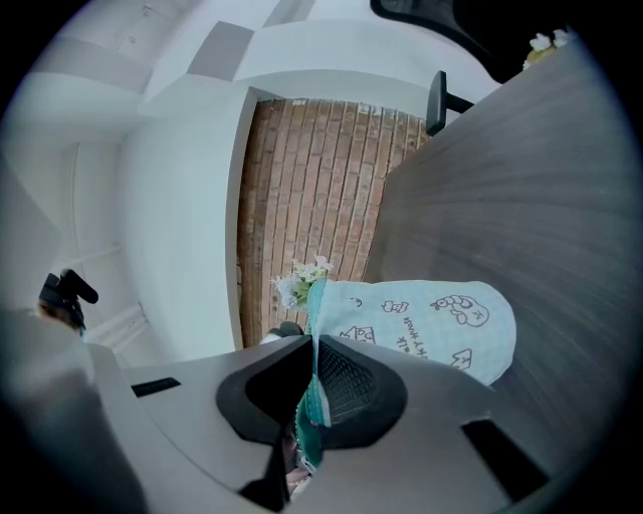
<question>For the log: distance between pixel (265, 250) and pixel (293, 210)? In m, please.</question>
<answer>Looks like 0.255 m.</answer>
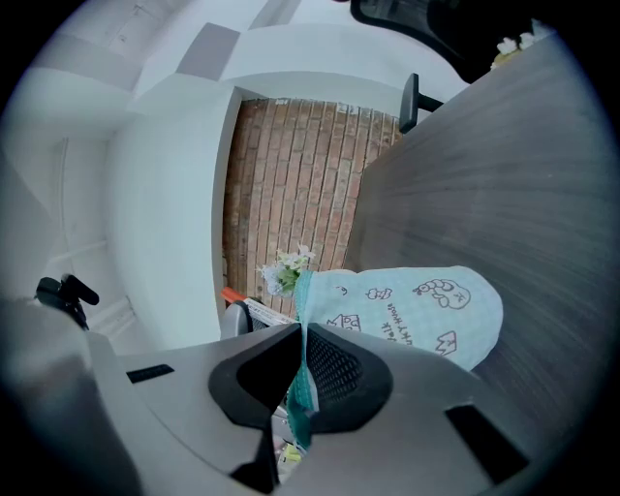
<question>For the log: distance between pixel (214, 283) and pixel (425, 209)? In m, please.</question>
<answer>Looks like 0.907 m.</answer>
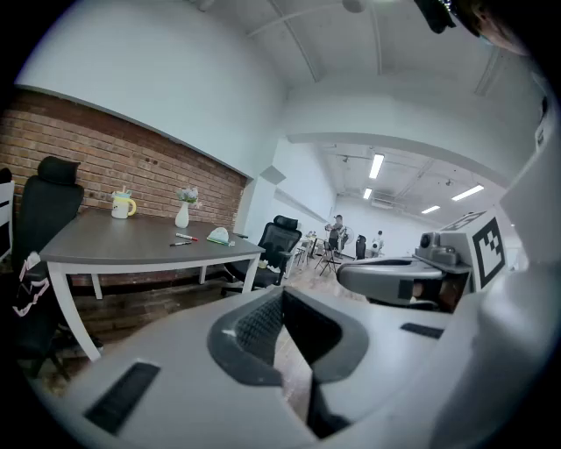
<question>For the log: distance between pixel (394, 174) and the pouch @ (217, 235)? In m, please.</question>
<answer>Looks like 4.458 m.</answer>
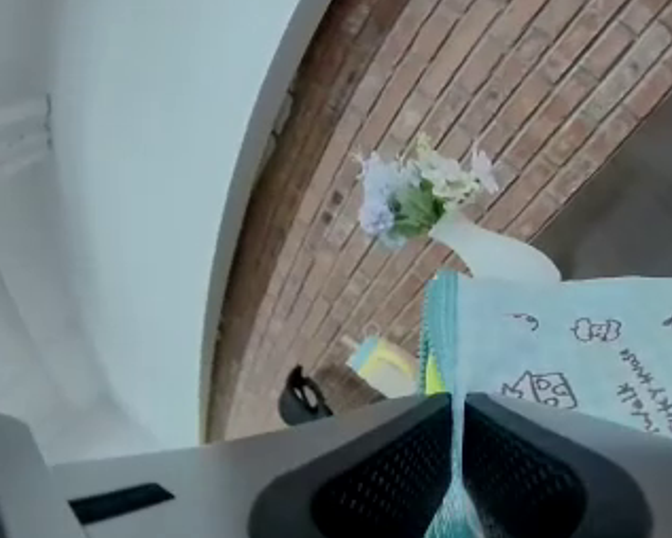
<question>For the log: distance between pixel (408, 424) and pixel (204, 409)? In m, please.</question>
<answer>Looks like 2.290 m.</answer>
